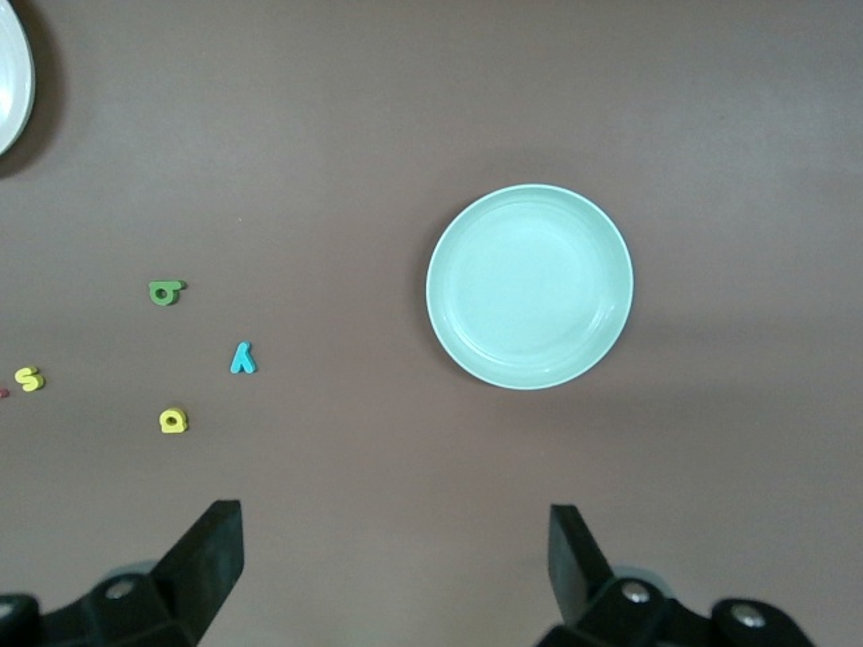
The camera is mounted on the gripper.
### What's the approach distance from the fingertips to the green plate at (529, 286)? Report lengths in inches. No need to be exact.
14

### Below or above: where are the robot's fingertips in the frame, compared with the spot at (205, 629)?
above

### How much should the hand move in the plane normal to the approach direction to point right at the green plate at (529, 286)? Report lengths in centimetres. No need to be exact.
right 11, up 6

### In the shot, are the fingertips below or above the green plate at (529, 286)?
below

